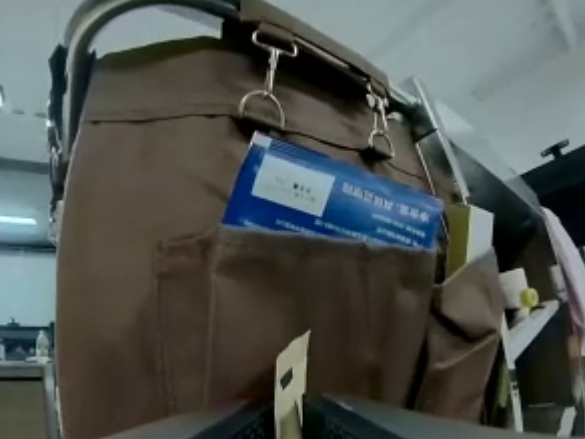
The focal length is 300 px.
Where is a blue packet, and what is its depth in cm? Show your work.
Pixel: (333, 197)
Edges: (236, 179), (441, 207)
Size in pixels = sqrt((441 - 236)**2 + (207 - 179)**2) = 207 px
Physical size ~ 9.5 cm
Distance from the camera = focal length * physical size / size in pixels = 300 * 9.5 / 207 = 13.8 cm
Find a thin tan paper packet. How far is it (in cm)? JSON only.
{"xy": [293, 373], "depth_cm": 10.8}
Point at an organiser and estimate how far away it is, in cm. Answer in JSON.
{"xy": [155, 315], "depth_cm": 12.5}
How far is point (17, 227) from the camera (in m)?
2.306
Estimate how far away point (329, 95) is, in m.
0.226
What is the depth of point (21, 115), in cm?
197.5
